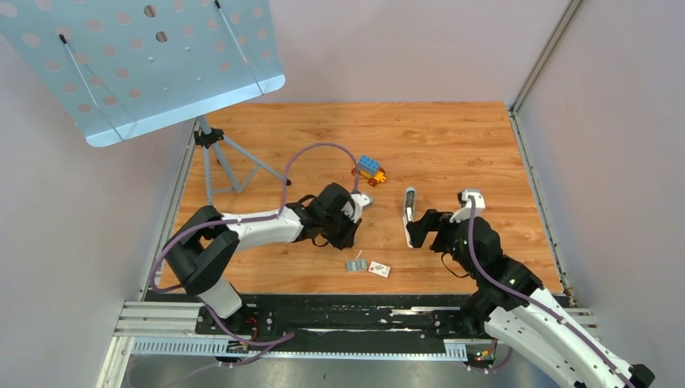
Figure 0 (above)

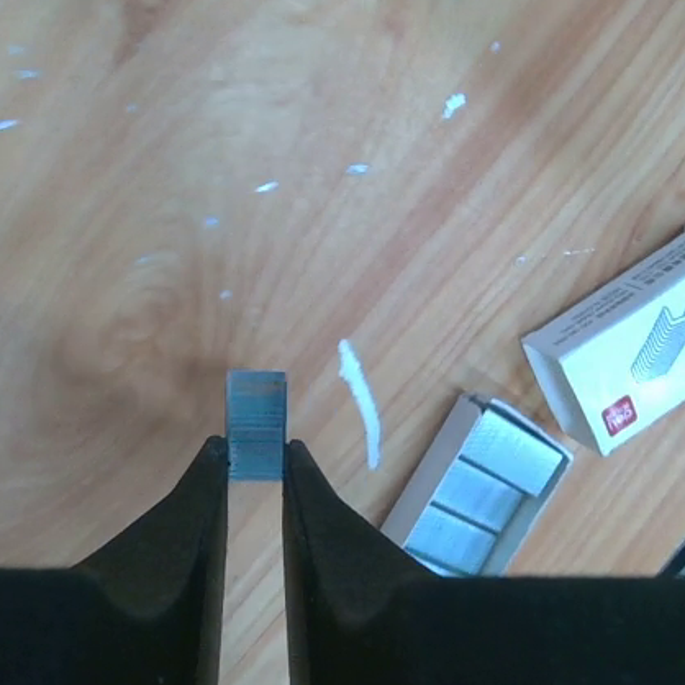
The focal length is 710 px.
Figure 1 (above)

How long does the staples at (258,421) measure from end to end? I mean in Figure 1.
About 0.9 inches.
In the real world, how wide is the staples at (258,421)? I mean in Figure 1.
It's about 0.5 inches across.
